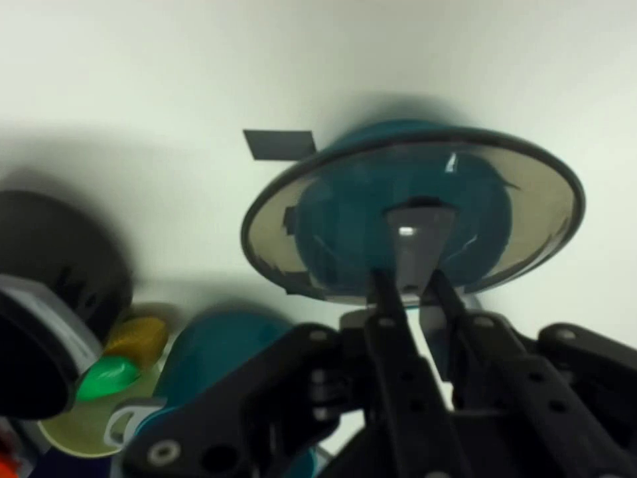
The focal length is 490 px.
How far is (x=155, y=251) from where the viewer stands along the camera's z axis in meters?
0.313

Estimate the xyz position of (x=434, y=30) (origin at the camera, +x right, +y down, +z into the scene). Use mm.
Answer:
(54, -97, 226)

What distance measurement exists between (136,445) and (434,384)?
0.186ft

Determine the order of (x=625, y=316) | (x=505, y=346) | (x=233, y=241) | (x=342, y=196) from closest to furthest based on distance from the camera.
(x=505, y=346) → (x=342, y=196) → (x=233, y=241) → (x=625, y=316)

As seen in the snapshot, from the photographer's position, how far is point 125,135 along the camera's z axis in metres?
0.265

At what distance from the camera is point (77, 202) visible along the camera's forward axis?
29.3 centimetres

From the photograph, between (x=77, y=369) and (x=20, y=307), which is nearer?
(x=20, y=307)

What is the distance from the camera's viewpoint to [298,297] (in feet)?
1.083

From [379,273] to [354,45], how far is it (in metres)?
0.124

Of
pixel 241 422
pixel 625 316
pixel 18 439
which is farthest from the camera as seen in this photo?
pixel 18 439

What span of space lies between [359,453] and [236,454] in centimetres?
2.2

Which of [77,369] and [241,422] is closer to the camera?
[241,422]

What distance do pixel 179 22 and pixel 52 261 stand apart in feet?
0.435

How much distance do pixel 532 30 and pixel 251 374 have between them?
205mm

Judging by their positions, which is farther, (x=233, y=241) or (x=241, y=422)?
(x=233, y=241)

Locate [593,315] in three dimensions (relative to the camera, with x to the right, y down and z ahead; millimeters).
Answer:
(184, 51, 328)

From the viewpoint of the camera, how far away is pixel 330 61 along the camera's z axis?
23.6 centimetres

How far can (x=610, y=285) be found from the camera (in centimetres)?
31.3

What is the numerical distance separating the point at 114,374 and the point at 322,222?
226mm

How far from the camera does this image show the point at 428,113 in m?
0.250

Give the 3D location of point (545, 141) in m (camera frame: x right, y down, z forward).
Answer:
(0.118, -0.051, 0.256)

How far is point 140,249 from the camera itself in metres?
0.313

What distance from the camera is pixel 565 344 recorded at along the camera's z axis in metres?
0.116
